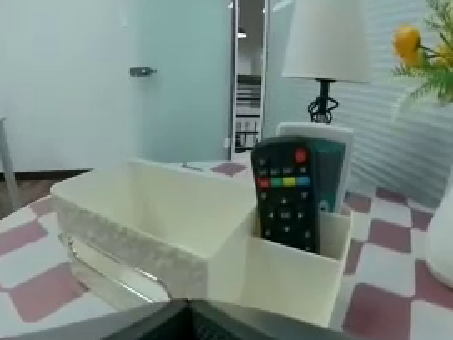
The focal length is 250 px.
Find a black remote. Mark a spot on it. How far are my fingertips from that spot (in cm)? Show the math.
Where the fingertips would meet: pixel (176, 293), depth ≈ 10.7 cm
Black remote: pixel (283, 164), depth ≈ 17.2 cm
Forward = object depth - fingertip depth = 17.2 - 10.7 = 6.5 cm
Right of the fingertips ≈ 7.2 cm
Down from the fingertips ≈ -6.1 cm
Total distance = sqrt(forward^2 + right^2 + down^2) = sqrt(6.5^2 + 7.2^2 + (-6.1)^2) = 11.5 cm
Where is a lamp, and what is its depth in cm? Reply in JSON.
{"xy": [328, 47], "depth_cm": 33.8}
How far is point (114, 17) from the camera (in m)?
1.930
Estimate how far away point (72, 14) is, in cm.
188.7
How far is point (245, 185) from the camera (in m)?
0.236
